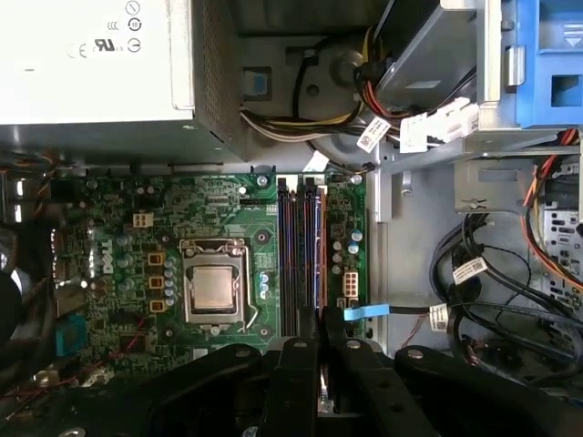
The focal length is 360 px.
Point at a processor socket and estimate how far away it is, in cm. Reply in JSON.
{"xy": [215, 264], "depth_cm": 27.6}
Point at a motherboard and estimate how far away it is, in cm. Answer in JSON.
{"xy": [187, 266], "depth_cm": 27.5}
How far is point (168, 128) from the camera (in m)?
0.149
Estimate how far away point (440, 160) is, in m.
0.177
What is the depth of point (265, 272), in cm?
28.1
